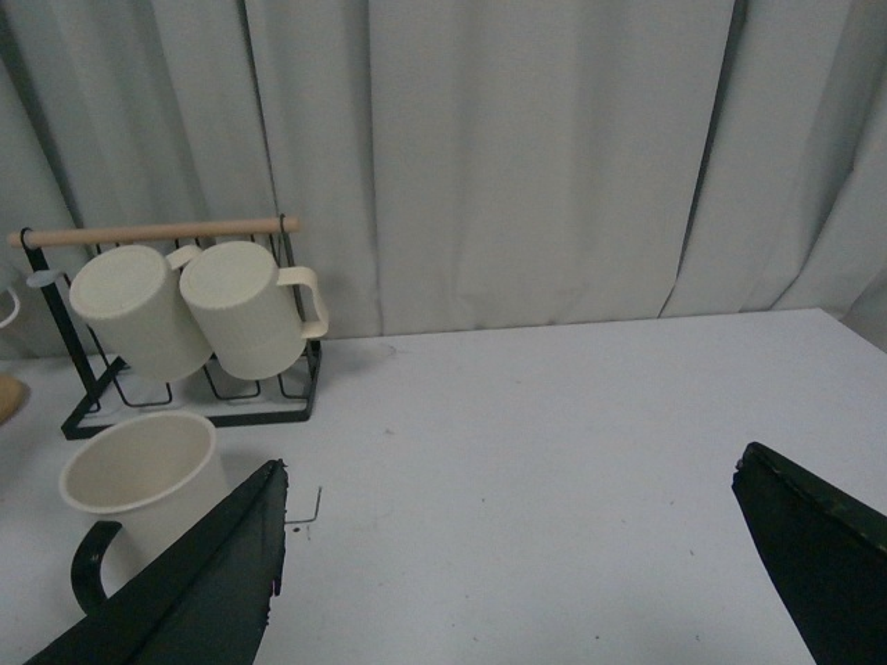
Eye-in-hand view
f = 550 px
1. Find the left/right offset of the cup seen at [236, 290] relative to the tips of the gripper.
left: 17 centimeters
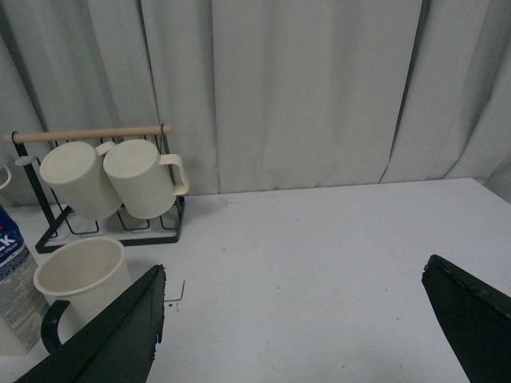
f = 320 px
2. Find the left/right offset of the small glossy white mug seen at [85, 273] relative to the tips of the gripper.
left: 23 centimeters
